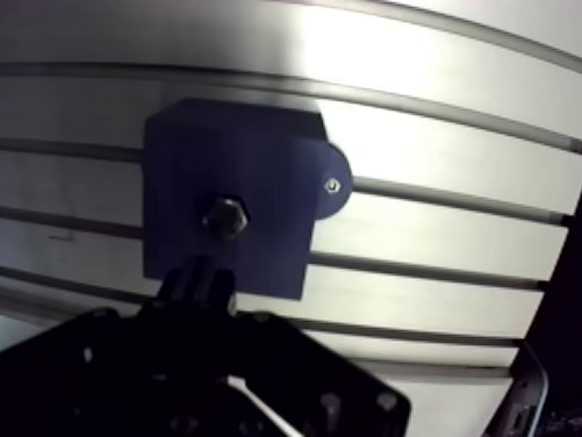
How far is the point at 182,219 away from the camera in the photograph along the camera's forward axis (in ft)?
0.615

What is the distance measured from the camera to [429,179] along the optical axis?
24.9cm

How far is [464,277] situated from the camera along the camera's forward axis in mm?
278

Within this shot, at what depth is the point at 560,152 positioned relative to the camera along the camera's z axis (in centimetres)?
23.8

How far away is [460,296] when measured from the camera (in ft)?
0.914

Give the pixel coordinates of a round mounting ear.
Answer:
[330, 184]

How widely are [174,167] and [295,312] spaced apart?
0.143m

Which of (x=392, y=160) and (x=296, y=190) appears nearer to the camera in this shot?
(x=296, y=190)

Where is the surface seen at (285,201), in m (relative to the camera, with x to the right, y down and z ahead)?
(-0.002, -0.007, 0.183)

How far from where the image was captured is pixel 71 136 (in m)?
0.244

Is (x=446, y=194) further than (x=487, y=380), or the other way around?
(x=487, y=380)

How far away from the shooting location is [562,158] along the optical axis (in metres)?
0.240

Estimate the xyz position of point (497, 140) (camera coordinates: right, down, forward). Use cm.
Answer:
(12.1, -4.6, 23.8)

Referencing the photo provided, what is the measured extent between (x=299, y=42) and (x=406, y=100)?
0.223 feet

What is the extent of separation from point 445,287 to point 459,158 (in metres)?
0.086

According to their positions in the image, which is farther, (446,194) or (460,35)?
(446,194)

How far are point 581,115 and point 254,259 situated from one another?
216 mm

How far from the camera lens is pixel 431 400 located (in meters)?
0.299
